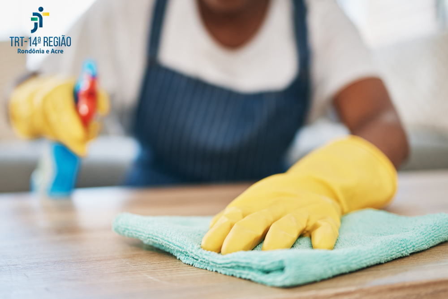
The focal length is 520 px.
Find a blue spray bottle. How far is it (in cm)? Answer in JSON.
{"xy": [57, 154], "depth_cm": 92.6}
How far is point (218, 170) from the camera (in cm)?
115.7
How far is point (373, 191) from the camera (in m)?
0.729
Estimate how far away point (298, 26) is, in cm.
117.0
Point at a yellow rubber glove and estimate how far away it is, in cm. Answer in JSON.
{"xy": [306, 199], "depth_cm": 62.3}
